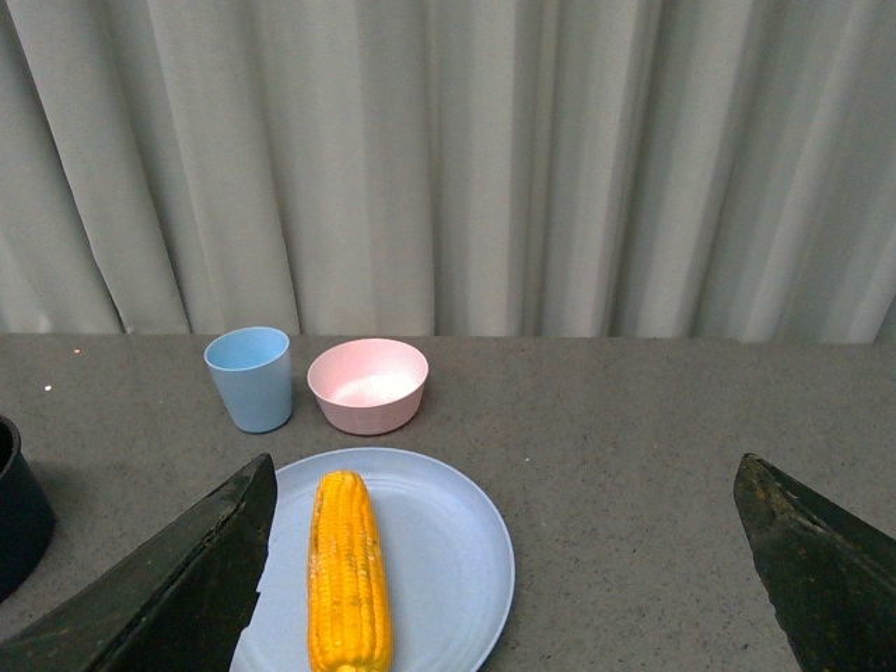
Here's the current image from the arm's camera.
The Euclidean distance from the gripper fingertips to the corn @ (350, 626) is 27 centimeters.
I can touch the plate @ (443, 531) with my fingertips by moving 1 centimeter left, 27 centimeters down and 22 centimeters forward.
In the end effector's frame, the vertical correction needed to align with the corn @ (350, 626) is 23 centimeters down.
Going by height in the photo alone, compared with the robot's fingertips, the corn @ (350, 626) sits lower.
